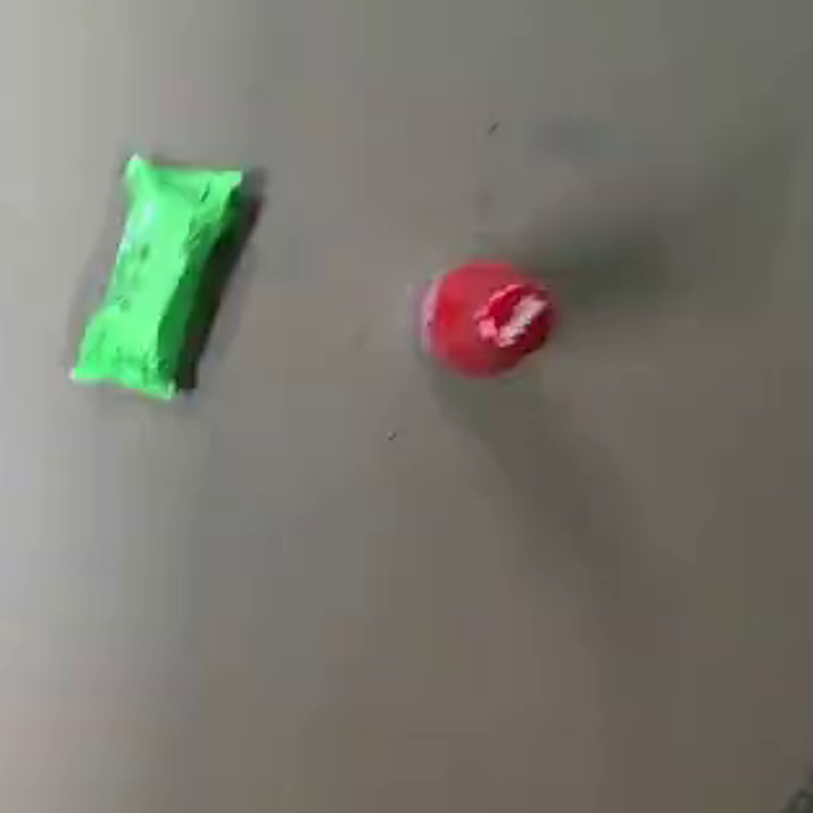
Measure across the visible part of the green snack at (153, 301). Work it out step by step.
Actual span ~ 11.8 cm
Edge pixels: (131, 387), (188, 169)
Span in pixels = sqrt((188 - 131)**2 + (387 - 169)**2) = 225 px
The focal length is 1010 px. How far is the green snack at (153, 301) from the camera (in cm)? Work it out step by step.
Depth = focal length * actual span / span in pixels = 1010 * 11.8 / 225 = 53.0 cm
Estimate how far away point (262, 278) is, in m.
0.551
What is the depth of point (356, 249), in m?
0.546
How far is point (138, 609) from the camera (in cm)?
59.1
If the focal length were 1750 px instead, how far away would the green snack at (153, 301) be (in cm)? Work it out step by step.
Depth = focal length * actual span / span in pixels = 1750 * 11.8 / 225 = 91.8 cm
